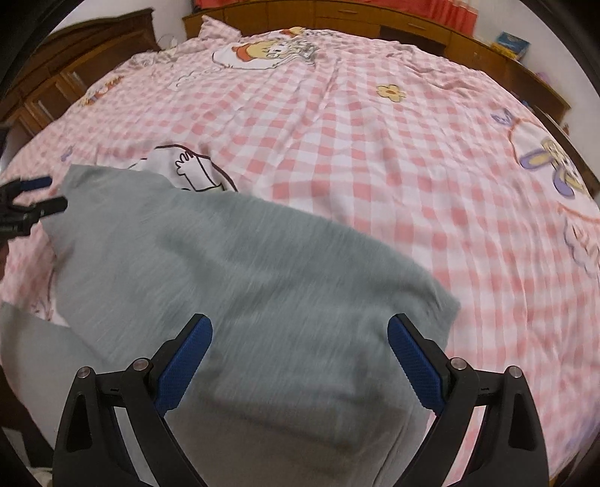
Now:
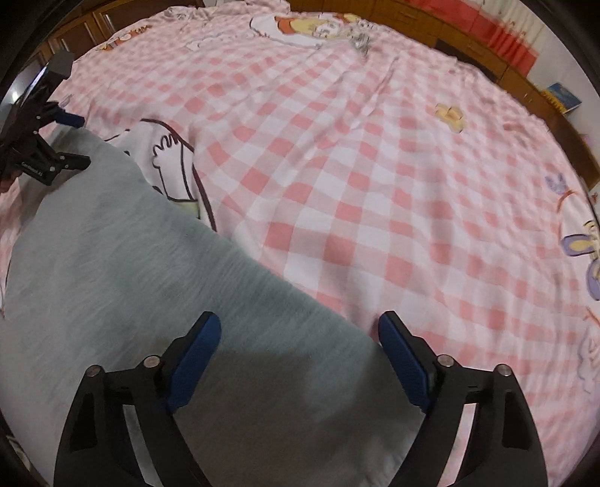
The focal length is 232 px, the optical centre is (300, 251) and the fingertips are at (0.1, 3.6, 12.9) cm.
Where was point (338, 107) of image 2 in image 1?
[301, 108]
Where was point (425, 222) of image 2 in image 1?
[379, 164]
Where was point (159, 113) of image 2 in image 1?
[171, 139]
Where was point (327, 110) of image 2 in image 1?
[294, 112]
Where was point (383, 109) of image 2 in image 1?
[334, 101]
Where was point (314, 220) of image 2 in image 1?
[301, 176]
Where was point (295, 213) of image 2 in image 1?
[287, 175]
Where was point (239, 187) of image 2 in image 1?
[247, 171]
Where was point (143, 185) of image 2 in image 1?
[174, 189]
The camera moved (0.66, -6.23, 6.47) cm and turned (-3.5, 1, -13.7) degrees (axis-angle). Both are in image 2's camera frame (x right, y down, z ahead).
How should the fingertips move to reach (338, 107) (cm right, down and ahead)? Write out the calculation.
Match in image 1: (301, 108)
Lens distortion: too large to triangulate
Depth by eye ≈ 19.1 cm
Right of the camera ≈ 3.7 cm
Down from the camera ≈ -14.0 cm
From the fingertips = (right, down, depth) - fingertips = (3.7, -14.0, 19.1) - (0.1, 3.6, 12.9) = (3.6, -17.6, 6.2) cm
Between the fingers? no
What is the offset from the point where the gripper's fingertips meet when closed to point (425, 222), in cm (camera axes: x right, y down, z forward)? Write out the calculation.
Match in image 1: (379, 164)
Lens distortion: too large to triangulate
Depth by eye ≈ 15.1 cm
Right of the camera ≈ 9.2 cm
Down from the camera ≈ -2.2 cm
From the fingertips = (right, down, depth) - fingertips = (9.2, -2.2, 15.1) - (0.1, 3.6, 12.9) = (9.1, -5.8, 2.2) cm
Between the fingers? no
